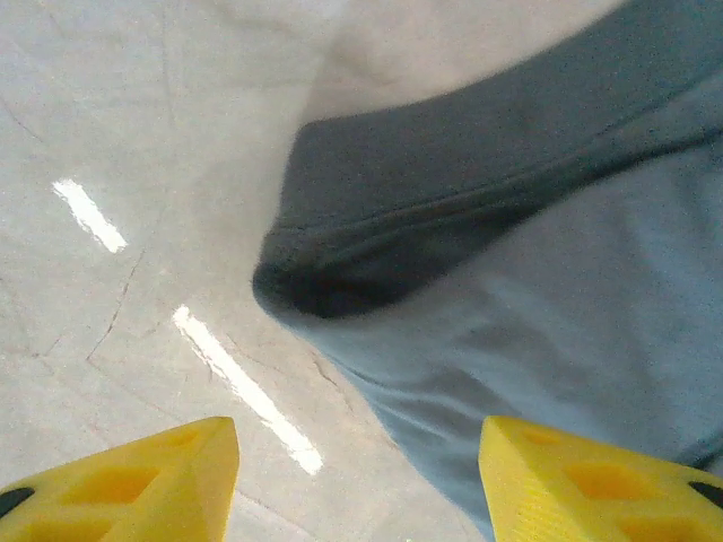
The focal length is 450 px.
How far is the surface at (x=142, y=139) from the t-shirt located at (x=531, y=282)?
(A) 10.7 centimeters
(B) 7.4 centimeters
(A)
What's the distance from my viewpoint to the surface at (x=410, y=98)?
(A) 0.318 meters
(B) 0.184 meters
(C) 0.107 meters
(C)
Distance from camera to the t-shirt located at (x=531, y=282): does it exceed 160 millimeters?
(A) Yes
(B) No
(B)
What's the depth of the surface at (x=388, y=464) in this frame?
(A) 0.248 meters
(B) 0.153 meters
(B)
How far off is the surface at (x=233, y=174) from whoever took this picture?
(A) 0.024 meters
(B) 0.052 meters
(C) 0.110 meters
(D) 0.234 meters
(C)
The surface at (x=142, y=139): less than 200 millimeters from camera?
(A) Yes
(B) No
(A)
